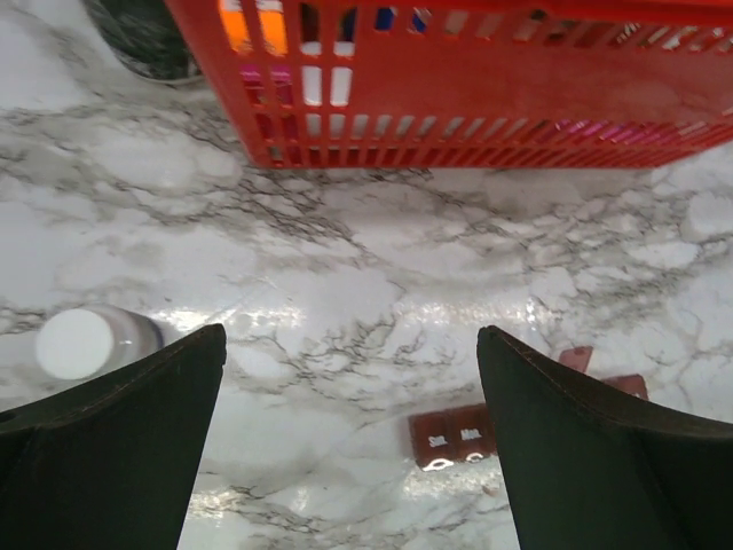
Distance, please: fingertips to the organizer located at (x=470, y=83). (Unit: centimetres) Approx. 16.4cm.
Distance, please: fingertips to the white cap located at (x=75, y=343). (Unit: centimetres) Approx. 17.8cm.
